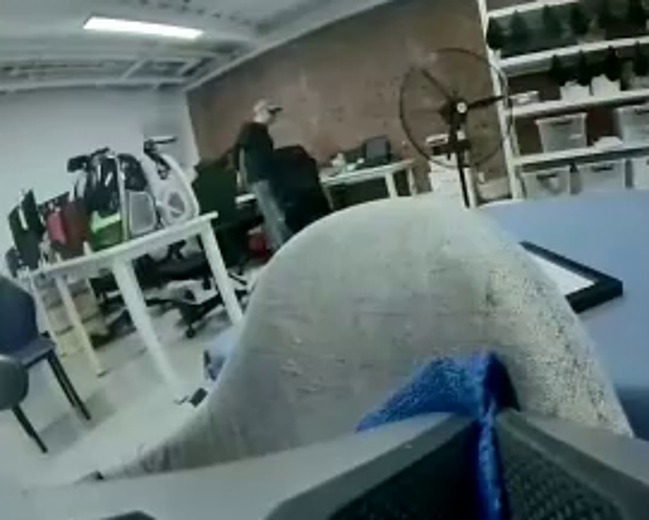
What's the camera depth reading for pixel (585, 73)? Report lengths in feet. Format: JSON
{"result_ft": 7.1}
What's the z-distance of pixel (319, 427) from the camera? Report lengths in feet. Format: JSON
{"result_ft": 0.8}
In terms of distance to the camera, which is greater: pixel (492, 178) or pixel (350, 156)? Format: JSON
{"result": "pixel (350, 156)"}
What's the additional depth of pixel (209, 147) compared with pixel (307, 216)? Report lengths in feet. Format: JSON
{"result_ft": 7.0}
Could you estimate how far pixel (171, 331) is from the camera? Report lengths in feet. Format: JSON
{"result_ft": 10.2}
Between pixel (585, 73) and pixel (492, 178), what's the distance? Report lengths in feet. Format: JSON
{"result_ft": 4.5}
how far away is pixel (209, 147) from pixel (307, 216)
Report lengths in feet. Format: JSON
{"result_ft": 9.7}
